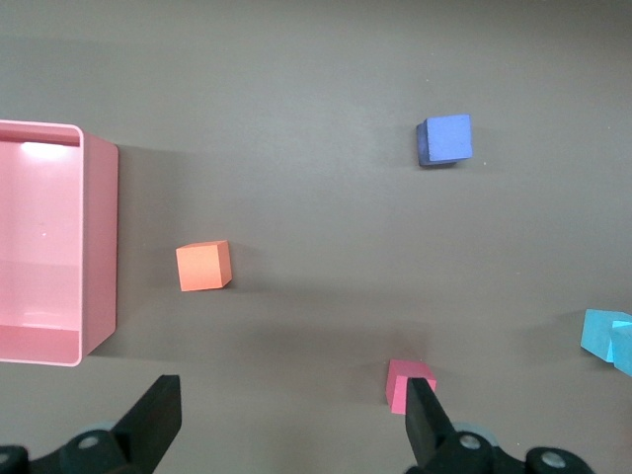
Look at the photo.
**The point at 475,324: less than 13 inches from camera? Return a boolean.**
False

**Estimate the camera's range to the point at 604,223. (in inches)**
23.1 inches.

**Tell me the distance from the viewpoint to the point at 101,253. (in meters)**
0.548 meters.

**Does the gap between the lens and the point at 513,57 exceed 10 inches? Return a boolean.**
True

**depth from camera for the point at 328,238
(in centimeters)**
59.5 centimeters.

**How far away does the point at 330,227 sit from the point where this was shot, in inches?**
23.3 inches.

